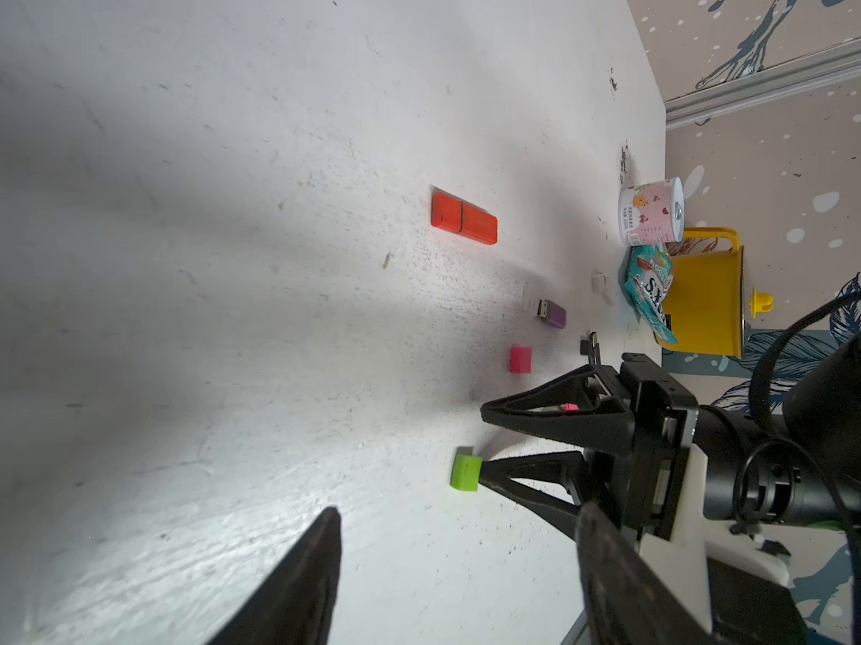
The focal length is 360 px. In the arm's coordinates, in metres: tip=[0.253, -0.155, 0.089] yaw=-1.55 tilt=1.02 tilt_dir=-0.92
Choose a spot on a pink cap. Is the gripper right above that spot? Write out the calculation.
Pink cap: at (521, 359)
Going straight down, the gripper lands at: (305, 461)
Gap right in the picture ≈ 0.155 m
Gap up in the picture ≈ 0.030 m
Picture right, in the arm's axes = (cos(yaw), sin(yaw)) = (cos(-1.55), sin(-1.55)) = (0.021, -1.000)
Picture up, in the arm's axes = (-sin(yaw), cos(yaw)) = (1.000, 0.021)
Move = gap right × picture right + gap up × picture up = 0.155 × (0.021, -1.000) + 0.030 × (1.000, 0.021) = (0.033, -0.154) m
Target = tip + move = (0.253, -0.155) + (0.033, -0.154) = (0.286, -0.309) m
Length of the move = √(0.033² + (-0.154)²) = 0.157 m
Lined up (within 0.02 m)? 0.157 ≥ 0.02, so no
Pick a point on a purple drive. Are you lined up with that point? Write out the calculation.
Purple drive: at (552, 314)
Going straight down, the gripper lands at: (305, 461)
Gap right in the picture ≈ 0.207 m
Gap up in the picture ≈ 0.062 m
Picture right, in the arm's axes = (cos(yaw), sin(yaw)) = (cos(-1.55), sin(-1.55)) = (0.021, -1.000)
Picture up, in the arm's axes = (-sin(yaw), cos(yaw)) = (1.000, 0.021)
Move = gap right × picture right + gap up × picture up = 0.207 × (0.021, -1.000) + 0.062 × (1.000, 0.021) = (0.066, -0.206) m
Target = tip + move = (0.253, -0.155) + (0.066, -0.206) = (0.319, -0.361) m
Length of the move = √(0.066² + (-0.206)²) = 0.216 m
Lined up (within 0.02 m)? 0.216 ≥ 0.02, so no
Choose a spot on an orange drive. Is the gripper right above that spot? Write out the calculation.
Orange drive: at (470, 218)
Going straight down, the gripper lands at: (305, 461)
Gap right in the picture ≈ 0.090 m
Gap up in the picture ≈ 0.109 m
Picture right, in the arm's axes = (cos(yaw), sin(yaw)) = (cos(-1.55), sin(-1.55)) = (0.021, -1.000)
Picture up, in the arm's axes = (-sin(yaw), cos(yaw)) = (1.000, 0.021)
Move = gap right × picture right + gap up × picture up = 0.090 × (0.021, -1.000) + 0.109 × (1.000, 0.021) = (0.111, -0.088) m
Target = tip + move = (0.253, -0.155) + (0.111, -0.088) = (0.364, -0.243) m
Length of the move = √(0.111² + (-0.088)²) = 0.142 m
Lined up (within 0.02 m)? 0.142 ≥ 0.02, so no
